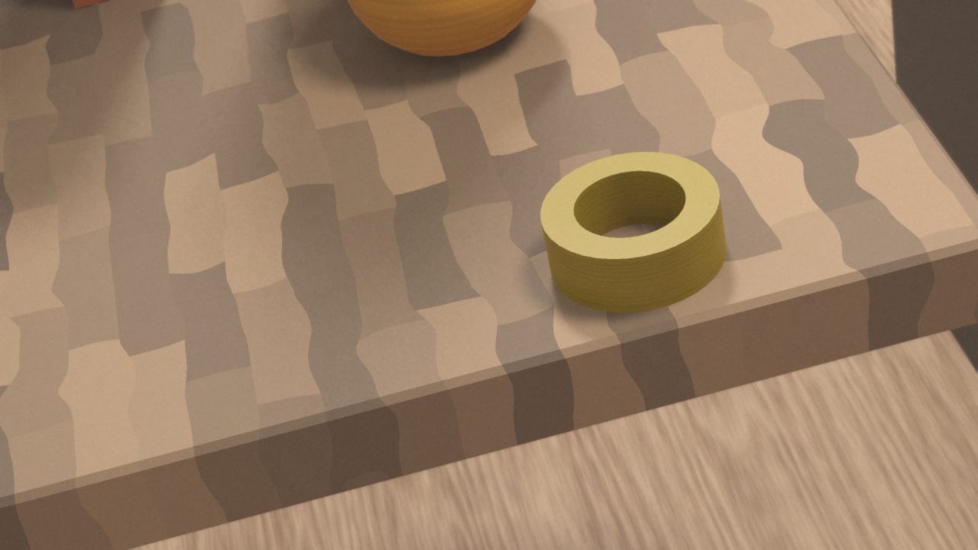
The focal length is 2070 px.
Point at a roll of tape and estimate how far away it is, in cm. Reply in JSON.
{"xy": [641, 260], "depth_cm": 56.4}
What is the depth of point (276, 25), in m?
0.74
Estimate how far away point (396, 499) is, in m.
1.63
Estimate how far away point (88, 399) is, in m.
0.59
